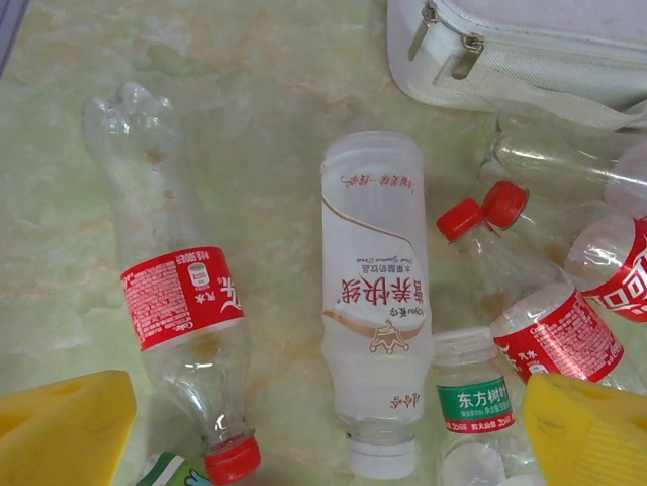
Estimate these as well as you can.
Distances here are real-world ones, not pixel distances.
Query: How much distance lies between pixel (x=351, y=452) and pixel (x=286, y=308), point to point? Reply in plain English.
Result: The distance is about 10.0 centimetres.
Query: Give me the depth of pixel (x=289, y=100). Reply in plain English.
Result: Approximately 31.5 centimetres.
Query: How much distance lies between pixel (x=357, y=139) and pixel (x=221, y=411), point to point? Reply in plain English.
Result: roughly 17.6 centimetres
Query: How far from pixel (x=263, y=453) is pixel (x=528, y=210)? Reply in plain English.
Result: I'd say 24.0 centimetres.
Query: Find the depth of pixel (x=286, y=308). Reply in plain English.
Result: The camera is 27.8 centimetres from pixel (x=286, y=308).
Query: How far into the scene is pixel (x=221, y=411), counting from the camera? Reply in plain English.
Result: 21.9 centimetres or so.
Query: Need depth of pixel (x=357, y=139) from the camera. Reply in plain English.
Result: Estimated at 24.2 centimetres.
